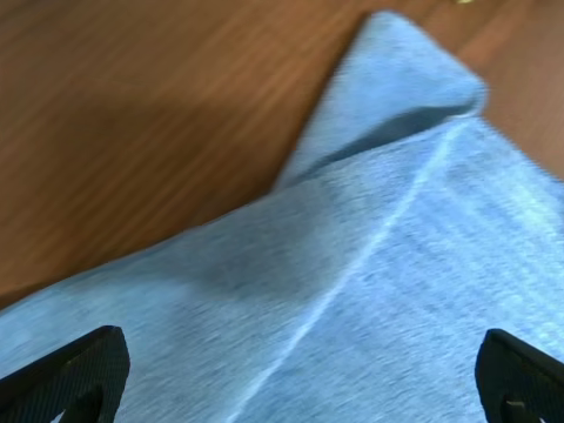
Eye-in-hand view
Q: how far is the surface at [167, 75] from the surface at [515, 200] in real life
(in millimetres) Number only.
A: 201
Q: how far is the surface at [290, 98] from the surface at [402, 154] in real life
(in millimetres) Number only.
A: 67
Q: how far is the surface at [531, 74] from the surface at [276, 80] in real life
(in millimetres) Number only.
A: 156
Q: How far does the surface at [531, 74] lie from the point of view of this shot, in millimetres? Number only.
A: 223
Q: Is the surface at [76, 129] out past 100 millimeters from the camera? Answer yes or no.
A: Yes.
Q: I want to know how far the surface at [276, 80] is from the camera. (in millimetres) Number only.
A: 205
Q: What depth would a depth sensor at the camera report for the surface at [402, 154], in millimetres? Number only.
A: 203
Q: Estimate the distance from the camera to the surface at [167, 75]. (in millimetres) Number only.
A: 200
